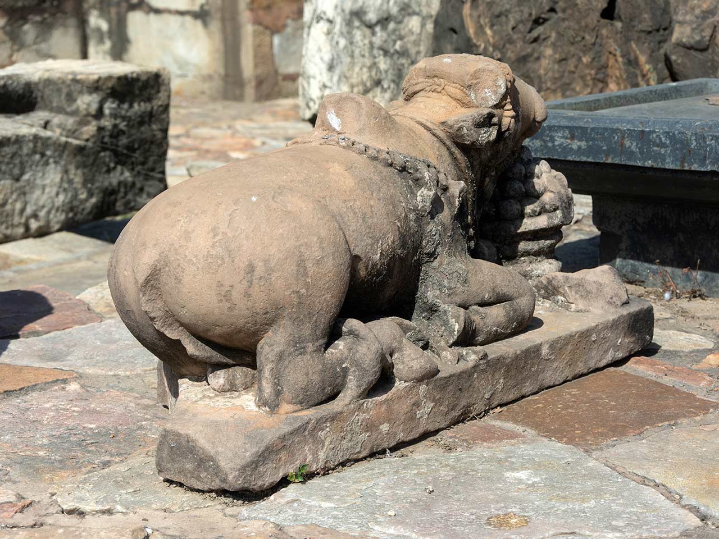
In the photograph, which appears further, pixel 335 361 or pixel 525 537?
pixel 335 361

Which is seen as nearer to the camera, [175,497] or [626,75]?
[175,497]

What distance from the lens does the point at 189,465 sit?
258 cm

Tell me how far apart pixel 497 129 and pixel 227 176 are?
110cm

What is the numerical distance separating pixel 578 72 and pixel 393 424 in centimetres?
475

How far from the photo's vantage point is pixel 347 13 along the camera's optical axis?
7.83 metres

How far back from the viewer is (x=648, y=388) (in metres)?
3.40

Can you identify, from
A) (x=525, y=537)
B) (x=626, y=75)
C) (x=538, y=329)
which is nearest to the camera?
(x=525, y=537)

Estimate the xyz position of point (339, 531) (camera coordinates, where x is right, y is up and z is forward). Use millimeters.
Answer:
(-48, -639, 2386)

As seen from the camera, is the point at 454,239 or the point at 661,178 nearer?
the point at 454,239

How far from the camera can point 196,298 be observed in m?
2.64

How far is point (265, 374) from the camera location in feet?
8.74

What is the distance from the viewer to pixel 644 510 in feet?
8.07

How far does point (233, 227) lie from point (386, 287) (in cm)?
59

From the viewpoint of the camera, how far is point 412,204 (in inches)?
121

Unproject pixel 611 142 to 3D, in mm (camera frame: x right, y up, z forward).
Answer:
(1081, 544, 4185)

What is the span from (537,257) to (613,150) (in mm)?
677

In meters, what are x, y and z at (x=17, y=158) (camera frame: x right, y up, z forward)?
(-2.00, 0.65, 5.77)

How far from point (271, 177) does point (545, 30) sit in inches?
182

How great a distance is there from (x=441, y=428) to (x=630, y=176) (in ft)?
6.29

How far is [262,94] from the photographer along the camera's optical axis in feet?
38.4

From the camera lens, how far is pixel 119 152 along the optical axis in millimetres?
6356

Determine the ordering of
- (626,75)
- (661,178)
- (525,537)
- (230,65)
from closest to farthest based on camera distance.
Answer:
(525,537) < (661,178) < (626,75) < (230,65)
